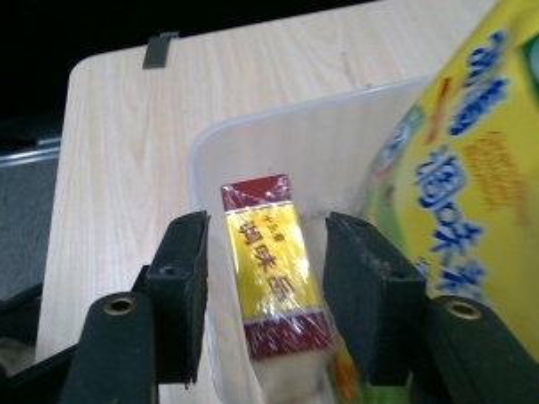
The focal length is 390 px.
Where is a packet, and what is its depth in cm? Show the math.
Pixel: (285, 323)
Opposite edges: (239, 296), (316, 281)
Size in pixels = √((316 − 239)² + (296 − 281)²) = 78 px
Physical size ≈ 2.2 cm
Distance = focal length × physical size ÷ size in pixels = 390 × 2.2 ÷ 78 = 11.0 cm
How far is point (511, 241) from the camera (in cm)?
10.1
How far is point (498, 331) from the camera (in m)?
0.061
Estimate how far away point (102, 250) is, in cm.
27.0
